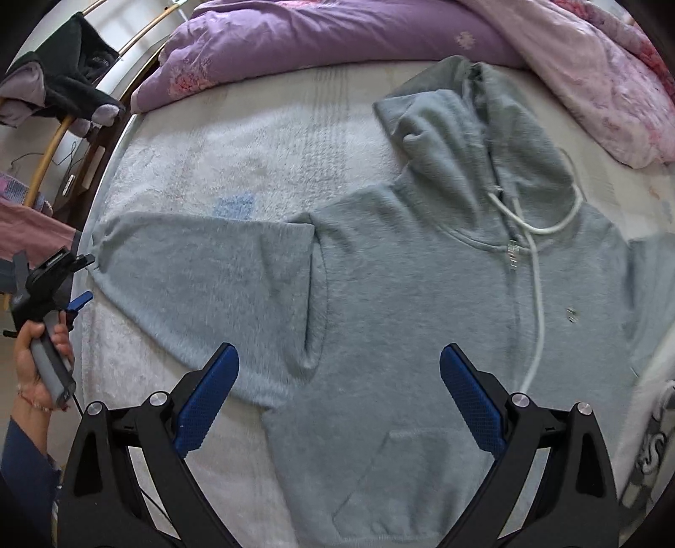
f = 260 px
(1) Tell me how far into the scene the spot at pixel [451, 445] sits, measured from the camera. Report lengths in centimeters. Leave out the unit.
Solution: 19.2
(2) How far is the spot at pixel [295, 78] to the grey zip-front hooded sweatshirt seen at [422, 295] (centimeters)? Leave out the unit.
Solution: 37.5
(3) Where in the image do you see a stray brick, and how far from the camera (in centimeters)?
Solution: stray brick not visible
